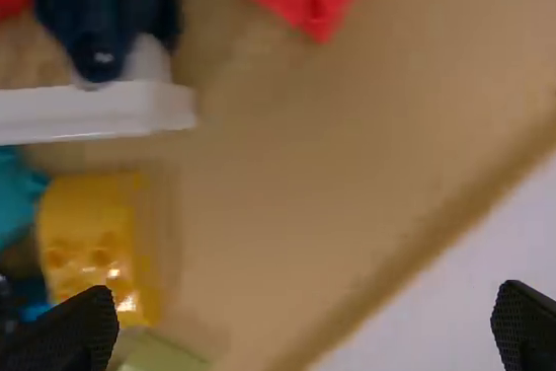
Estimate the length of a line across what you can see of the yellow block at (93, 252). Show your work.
Actual span ≈ 3.5 cm
Edges: (41, 260), (136, 246)
Span in pixels = √((136 - 41)² + (260 - 246)²) = 96 px
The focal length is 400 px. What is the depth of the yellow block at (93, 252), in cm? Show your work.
Distance = focal length × actual span / span in pixels = 400 × 3.5 / 96 = 14.6 cm
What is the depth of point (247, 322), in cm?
16.7
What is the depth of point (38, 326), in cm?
7.0
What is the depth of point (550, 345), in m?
0.074
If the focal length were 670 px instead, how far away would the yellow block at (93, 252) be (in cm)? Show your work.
Distance = focal length × actual span / span in pixels = 670 × 3.5 / 96 = 24.4 cm
